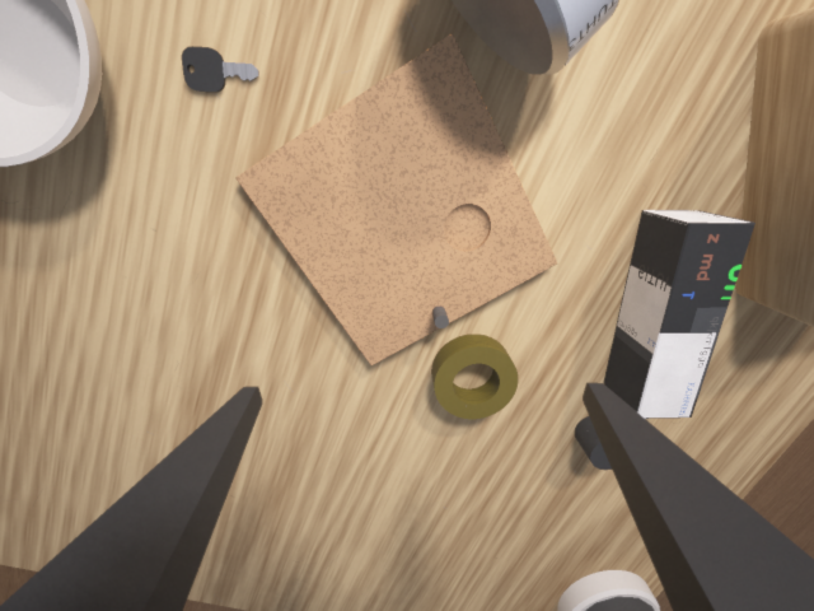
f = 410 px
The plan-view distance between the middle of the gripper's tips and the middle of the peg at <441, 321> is 4.7 centimeters.
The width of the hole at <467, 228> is 2.9 centimeters.
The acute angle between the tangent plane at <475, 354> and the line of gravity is 89°.
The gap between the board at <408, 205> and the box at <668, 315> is 5.3 centimeters.
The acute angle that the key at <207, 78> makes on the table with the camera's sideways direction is 3°.
